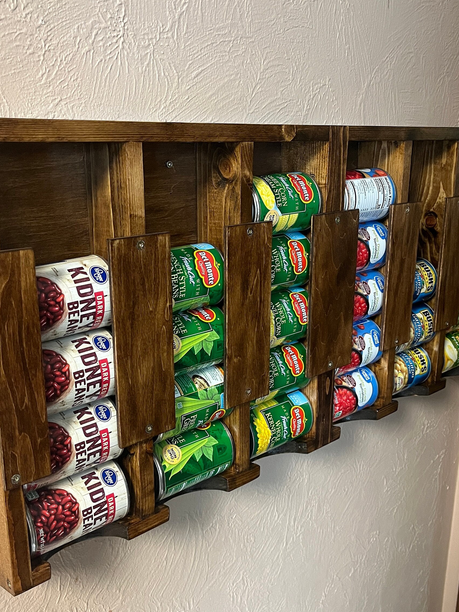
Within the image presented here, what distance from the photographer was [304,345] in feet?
3.41

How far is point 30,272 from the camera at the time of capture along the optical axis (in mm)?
639

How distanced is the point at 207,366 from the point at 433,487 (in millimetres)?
1029

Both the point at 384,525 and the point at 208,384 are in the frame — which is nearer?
the point at 208,384

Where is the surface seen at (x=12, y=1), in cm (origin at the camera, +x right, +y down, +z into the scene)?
(-24, -34, 70)

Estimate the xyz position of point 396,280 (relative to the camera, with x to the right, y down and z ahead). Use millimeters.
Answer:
(303, -47, 1164)

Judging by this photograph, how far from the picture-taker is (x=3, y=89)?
715 mm

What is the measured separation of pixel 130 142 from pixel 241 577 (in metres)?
0.84

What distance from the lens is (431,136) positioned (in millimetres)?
1175

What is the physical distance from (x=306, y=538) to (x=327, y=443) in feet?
1.01

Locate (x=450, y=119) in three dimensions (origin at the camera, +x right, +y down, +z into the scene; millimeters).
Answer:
(479, -405, 1392)

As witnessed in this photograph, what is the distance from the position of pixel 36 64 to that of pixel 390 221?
65 centimetres

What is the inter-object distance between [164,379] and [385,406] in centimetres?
58

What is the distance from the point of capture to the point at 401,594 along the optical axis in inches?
65.3

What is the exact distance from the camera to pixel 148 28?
829mm

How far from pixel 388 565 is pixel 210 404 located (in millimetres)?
939

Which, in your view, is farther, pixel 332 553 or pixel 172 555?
pixel 332 553

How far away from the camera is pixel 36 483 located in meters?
0.74

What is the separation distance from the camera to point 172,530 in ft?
3.38

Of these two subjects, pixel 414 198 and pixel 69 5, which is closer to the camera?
pixel 69 5

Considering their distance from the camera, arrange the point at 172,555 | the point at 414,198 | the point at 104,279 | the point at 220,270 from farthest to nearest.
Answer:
the point at 414,198, the point at 172,555, the point at 220,270, the point at 104,279

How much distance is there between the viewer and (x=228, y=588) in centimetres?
115

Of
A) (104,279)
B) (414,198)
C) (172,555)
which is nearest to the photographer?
(104,279)
